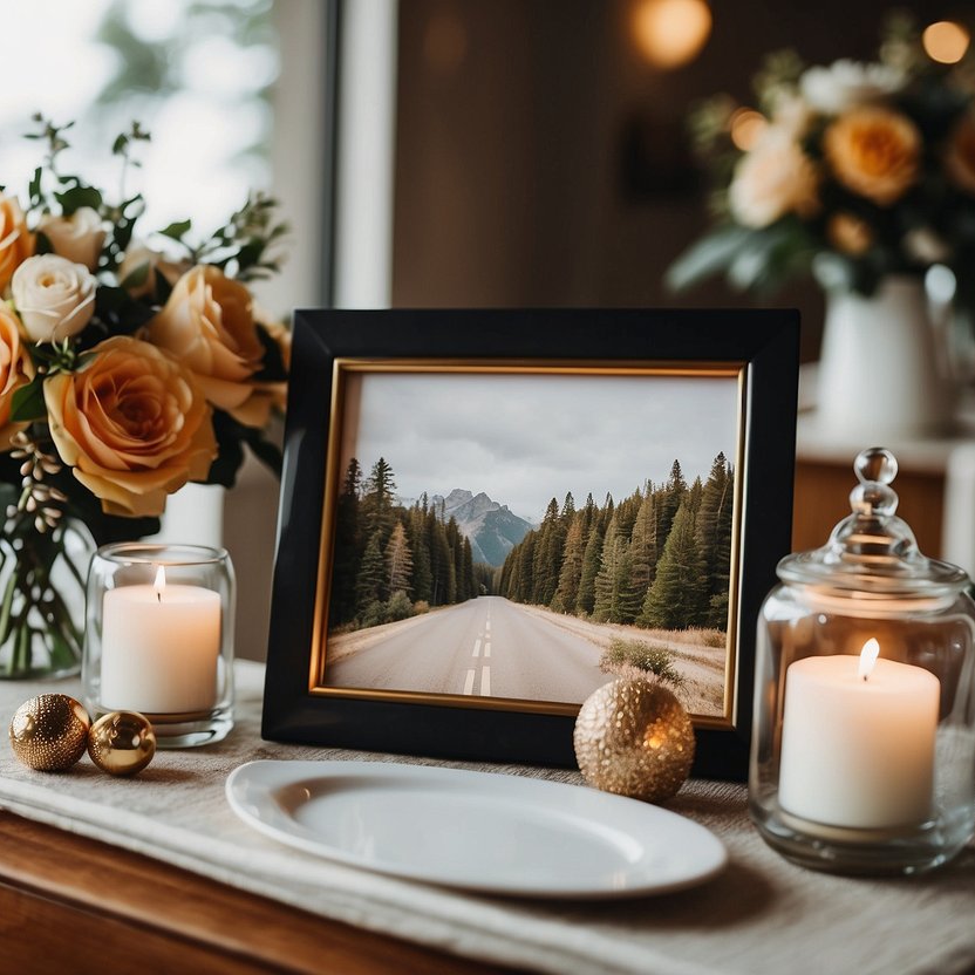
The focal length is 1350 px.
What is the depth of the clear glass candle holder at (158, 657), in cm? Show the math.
Edge pixels: (162, 543), (162, 747)
Actual size ≈ 14.1 cm
Apparent size = 747 - 543 = 204 px
Depth = focal length * actual size / apparent size = 1350 * 14.1 / 204 = 93.3 cm
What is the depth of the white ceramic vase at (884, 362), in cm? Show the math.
Edge pixels: (890, 277), (890, 445)
Actual size ≈ 29.5 cm
Apparent size = 445 - 277 = 168 px
Depth = focal length * actual size / apparent size = 1350 * 29.5 / 168 = 237.1 cm
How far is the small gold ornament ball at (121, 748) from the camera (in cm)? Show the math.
Edge pixels: (87, 744), (156, 743)
Actual size ≈ 4.4 cm
Apparent size = sqrt((156 - 87)^2 + (744 - 743)^2) = 69 px
Depth = focal length * actual size / apparent size = 1350 * 4.4 / 69 = 86.1 cm
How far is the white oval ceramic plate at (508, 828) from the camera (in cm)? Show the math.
Edge pixels: (229, 806), (727, 857)
Actual size ≈ 28.2 cm
Apparent size = sqrt((727 - 229)^2 + (857 - 806)^2) = 501 px
Depth = focal length * actual size / apparent size = 1350 * 28.2 / 501 = 76.0 cm
